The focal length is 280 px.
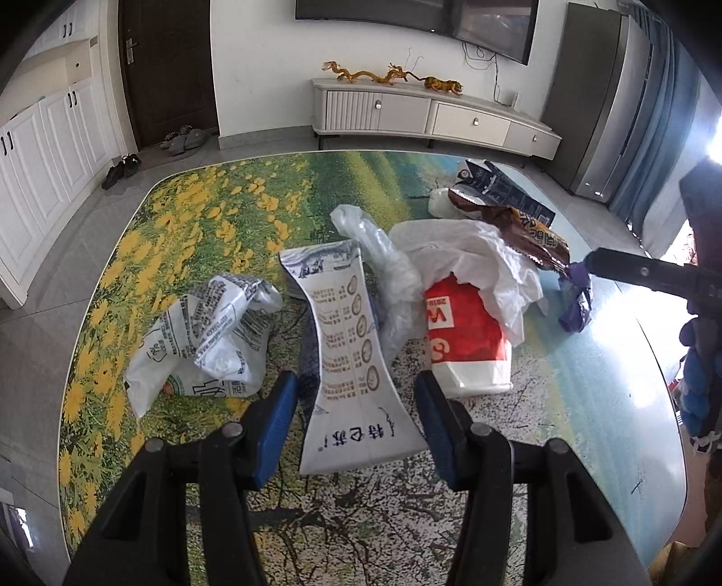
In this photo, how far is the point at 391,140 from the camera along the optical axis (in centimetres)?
156.4

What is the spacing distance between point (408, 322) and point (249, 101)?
5.751 feet

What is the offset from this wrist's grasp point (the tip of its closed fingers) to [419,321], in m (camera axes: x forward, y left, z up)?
(0.019, -0.035, 0.025)

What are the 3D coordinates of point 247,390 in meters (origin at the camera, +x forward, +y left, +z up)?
(0.137, 0.059, -0.047)

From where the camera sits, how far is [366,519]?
10.7 centimetres

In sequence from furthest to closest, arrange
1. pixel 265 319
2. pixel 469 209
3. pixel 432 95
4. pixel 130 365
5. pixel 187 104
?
pixel 187 104, pixel 432 95, pixel 469 209, pixel 265 319, pixel 130 365

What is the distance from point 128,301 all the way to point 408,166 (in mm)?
344

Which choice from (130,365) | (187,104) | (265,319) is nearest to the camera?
(130,365)

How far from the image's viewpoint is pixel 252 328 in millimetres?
151

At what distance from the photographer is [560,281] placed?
0.204 metres

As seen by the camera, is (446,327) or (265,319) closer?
(446,327)

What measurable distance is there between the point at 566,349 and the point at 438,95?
1586mm

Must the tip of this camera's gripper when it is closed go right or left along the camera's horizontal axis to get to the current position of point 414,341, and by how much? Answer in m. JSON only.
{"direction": "right", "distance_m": 0.036}

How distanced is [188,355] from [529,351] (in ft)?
0.716

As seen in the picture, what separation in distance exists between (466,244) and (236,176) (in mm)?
276

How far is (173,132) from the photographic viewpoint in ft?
5.020

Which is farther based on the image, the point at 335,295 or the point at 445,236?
the point at 445,236

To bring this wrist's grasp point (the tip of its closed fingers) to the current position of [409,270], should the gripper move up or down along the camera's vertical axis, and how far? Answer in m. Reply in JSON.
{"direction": "up", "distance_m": 0.054}

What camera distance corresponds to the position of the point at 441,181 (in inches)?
12.01

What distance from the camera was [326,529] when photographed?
103 millimetres

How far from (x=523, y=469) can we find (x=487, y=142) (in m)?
1.937

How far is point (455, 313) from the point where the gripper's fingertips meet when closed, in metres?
0.060

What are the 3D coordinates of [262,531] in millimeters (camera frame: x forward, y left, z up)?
(98, 48, -114)

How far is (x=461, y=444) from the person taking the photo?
7.1 centimetres

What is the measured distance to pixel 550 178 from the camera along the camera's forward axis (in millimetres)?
1633

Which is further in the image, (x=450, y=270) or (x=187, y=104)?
(x=187, y=104)

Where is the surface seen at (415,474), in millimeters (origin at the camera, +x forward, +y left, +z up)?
(123, -30, -89)
